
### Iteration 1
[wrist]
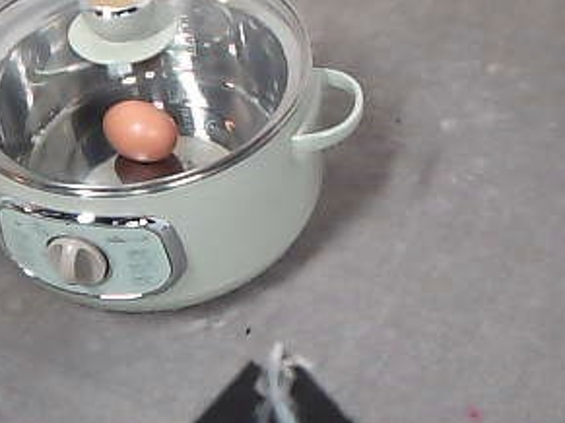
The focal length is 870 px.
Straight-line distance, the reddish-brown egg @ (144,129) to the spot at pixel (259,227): 0.117 m.
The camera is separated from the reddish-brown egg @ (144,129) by 0.612 m.
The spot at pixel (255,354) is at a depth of 0.583 m.
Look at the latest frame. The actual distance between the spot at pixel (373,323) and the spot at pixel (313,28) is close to 0.327 m.
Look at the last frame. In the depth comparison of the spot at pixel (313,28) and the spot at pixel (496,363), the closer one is the spot at pixel (496,363).

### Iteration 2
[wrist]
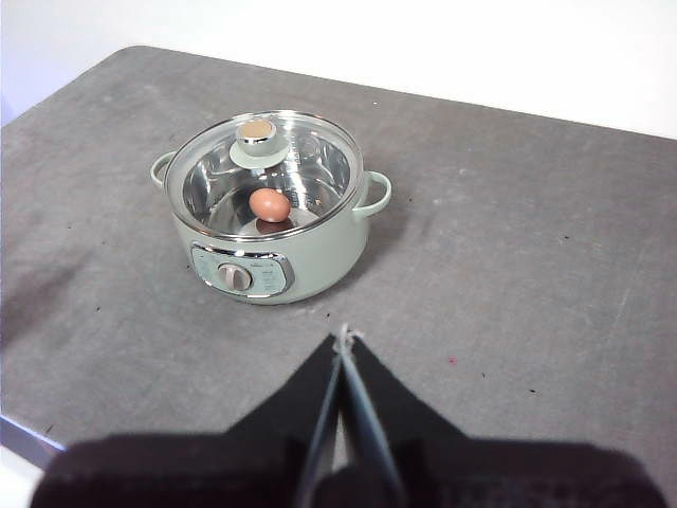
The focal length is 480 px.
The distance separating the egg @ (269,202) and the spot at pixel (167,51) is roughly 0.671 m.
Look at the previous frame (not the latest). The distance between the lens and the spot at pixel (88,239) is 0.522 m.
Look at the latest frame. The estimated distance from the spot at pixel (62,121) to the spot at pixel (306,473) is 1.018 m.
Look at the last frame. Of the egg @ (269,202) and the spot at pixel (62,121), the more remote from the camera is the spot at pixel (62,121).
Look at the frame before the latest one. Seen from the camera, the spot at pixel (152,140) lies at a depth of 0.614 m.
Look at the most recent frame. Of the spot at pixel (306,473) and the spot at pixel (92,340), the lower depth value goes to the spot at pixel (306,473).
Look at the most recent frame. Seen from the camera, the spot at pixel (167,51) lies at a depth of 1.069 m.
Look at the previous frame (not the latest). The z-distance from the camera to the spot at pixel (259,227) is 0.564 m.
